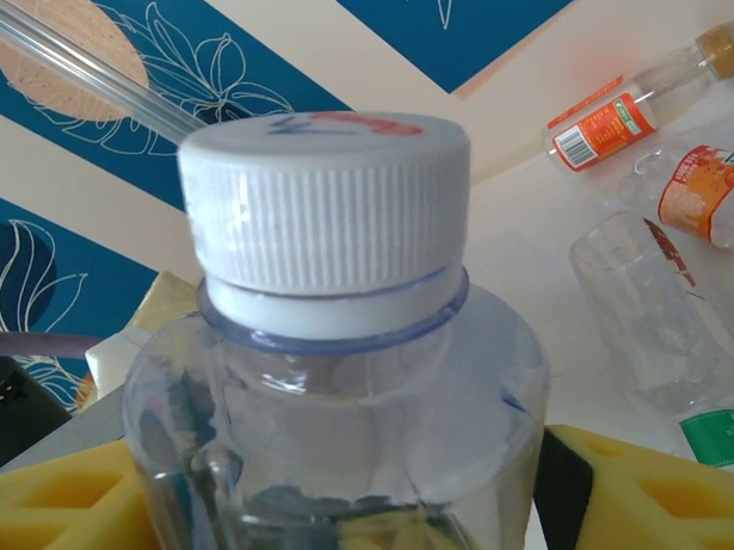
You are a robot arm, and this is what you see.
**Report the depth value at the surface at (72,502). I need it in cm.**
Depth: 7.1 cm.

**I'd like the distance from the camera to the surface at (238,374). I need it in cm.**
About 6.9 cm.

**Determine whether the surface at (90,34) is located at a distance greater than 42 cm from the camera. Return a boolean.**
True

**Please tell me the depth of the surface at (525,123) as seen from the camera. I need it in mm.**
Estimated at 541 mm.

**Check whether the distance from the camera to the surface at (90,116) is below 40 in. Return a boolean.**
True

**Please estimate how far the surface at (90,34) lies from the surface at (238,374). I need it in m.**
0.793 m

